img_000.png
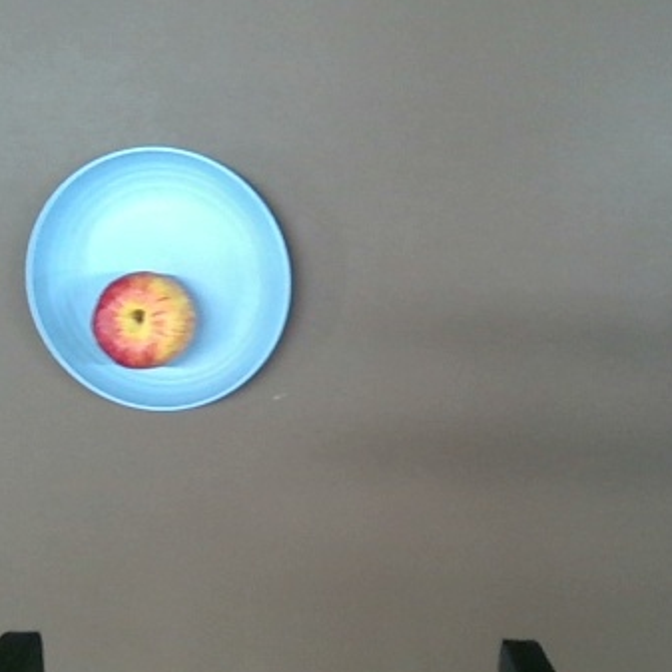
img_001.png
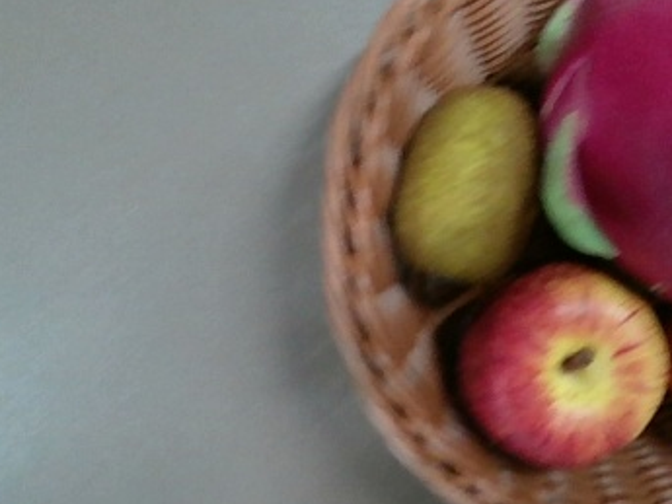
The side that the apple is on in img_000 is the left.
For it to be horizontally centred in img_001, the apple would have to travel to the left.
